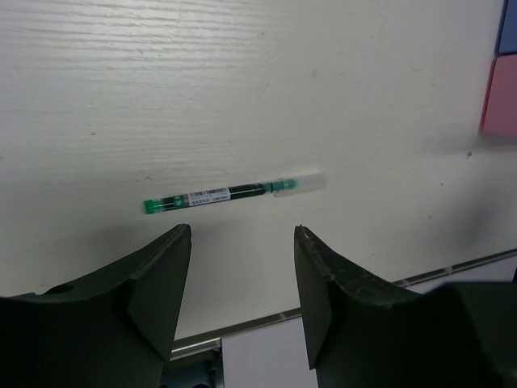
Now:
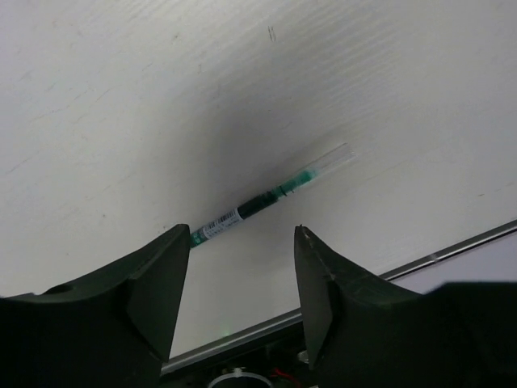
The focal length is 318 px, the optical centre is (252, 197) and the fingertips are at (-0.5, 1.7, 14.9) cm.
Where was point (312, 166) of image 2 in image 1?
[297, 179]
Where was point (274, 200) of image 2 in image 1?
[262, 192]
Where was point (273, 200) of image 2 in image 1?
[262, 192]
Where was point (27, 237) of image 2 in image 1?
out of view
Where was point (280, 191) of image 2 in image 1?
[270, 188]
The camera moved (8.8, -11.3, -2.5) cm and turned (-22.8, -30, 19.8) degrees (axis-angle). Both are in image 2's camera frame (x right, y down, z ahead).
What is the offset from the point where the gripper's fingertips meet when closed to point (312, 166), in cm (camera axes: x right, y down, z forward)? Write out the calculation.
Match in image 1: (297, 179)
Lens distortion: small
With the camera's turn undone = (297, 179) rotated by (22.8, 30, -19.8) degrees = (480, -43)
Disparity in y = -43 - 166 = -209 px
Pixels from centre = -43 - 197 = -240 px
Depth = (focal length * move down - pixels from centre * move ahead) / disparity = (318 * (-11.3) - (-240) * (-2.5)) / (-209) = (-3593.4 - 600) / (-209) = -4193.4 / (-209) = 20.1 cm
Right of the camera = (x - centre x) * depth / focal length = (312 - 252) * 20.1 / 318 = 3.8 cm
Down from the camera = (y - centre y) * depth / focal length = (166 - 197) * 20.1 / 318 = -2.0 cm
Offset = (right, down, depth) - fingertips = (3.8, -2.0, 20.1) - (-0.5, 1.7, 14.9) = (4.3, -3.7, 5.2) cm
Is that point where the fingertips would close? no
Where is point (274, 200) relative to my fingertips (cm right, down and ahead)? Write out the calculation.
Match in image 1: (262, 192)
Lens distortion: small
With the camera's turn undone = (262, 192) rotated by (22.8, 30, -19.8) degrees = (429, 4)
Disparity in y = 4 - 200 = -196 px
Pixels from centre = 4 - 197 = -193 px
Depth = (focal length * move down - pixels from centre * move ahead) / disparity = (318 * (-11.3) - (-193) * (-2.5)) / (-196) = (-3593.4 - 482.5) / (-196) = -4075.9 / (-196) = 20.8 cm
Right of the camera = (x - centre x) * depth / focal length = (274 - 252) * 20.8 / 318 = 1.4 cm
Down from the camera = (y - centre y) * depth / focal length = (200 - 197) * 20.8 / 318 = 0.2 cm
Offset = (right, down, depth) - fingertips = (1.4, 0.2, 20.8) - (-0.5, 1.7, 14.9) = (1.9, -1.5, 5.9) cm
Is that point where the fingertips would close? no
